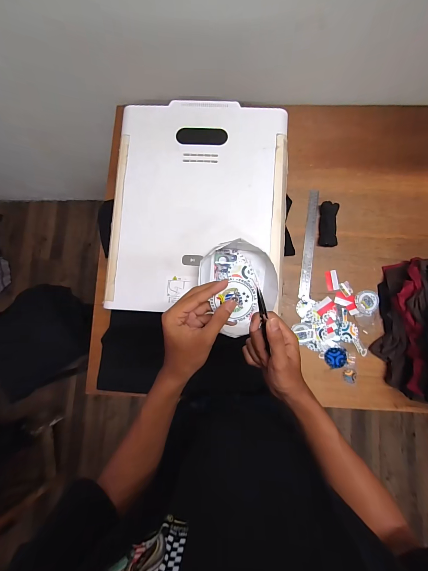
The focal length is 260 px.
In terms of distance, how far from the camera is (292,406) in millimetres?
374

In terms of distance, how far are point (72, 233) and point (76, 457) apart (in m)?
1.30

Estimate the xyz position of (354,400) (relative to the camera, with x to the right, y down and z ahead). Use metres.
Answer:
(0.373, 0.305, 0.682)

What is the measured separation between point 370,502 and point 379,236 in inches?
25.23

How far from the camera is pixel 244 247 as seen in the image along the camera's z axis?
0.55m

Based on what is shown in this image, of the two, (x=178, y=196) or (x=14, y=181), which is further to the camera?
(x=14, y=181)

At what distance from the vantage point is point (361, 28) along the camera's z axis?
674 mm

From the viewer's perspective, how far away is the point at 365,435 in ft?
4.58

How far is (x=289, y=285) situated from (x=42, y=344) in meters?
0.98

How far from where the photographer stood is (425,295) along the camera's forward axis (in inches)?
24.06

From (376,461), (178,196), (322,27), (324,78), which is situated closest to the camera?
(178,196)

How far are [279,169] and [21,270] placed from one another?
168.6 centimetres

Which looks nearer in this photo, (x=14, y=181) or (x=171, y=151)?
(x=171, y=151)

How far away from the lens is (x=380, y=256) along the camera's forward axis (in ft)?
2.41

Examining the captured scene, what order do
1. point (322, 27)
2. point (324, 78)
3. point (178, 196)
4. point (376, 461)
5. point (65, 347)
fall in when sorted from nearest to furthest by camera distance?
point (178, 196) → point (322, 27) → point (324, 78) → point (65, 347) → point (376, 461)

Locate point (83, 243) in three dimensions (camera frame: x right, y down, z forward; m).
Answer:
(-0.784, -0.253, 1.551)

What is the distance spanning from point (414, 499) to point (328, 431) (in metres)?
1.60

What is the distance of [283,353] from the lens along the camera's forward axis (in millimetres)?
348

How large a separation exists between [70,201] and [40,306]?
0.97 metres

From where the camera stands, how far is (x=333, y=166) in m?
0.77

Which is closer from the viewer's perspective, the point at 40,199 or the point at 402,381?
the point at 402,381

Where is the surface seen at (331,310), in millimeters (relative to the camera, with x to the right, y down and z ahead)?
(327, 69, 719)

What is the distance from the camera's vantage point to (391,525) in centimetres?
33.1
